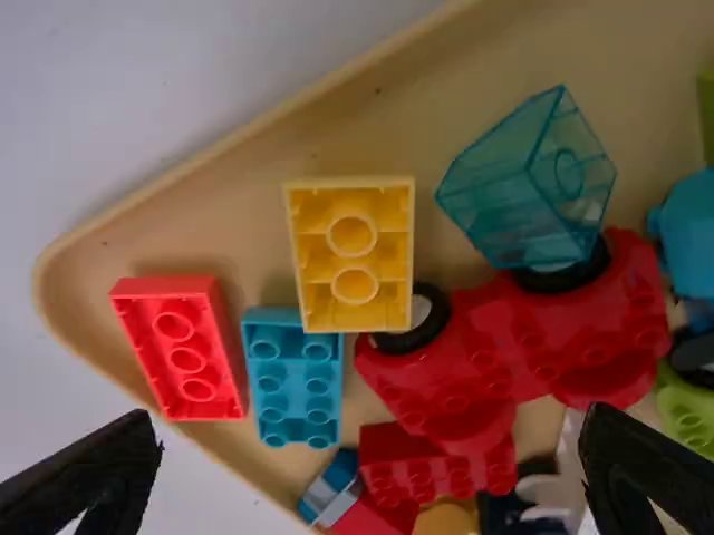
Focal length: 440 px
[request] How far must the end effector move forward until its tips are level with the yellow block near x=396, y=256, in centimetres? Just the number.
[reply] 4.3
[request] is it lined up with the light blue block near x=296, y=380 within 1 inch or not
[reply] no
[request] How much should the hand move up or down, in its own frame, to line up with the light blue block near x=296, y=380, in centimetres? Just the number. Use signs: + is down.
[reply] 2.8
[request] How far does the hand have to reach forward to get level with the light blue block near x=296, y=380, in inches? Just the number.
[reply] 1.9
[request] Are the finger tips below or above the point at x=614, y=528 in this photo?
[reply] above
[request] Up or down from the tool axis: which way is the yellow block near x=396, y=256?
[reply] up
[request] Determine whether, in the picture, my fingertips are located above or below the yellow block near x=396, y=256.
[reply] below
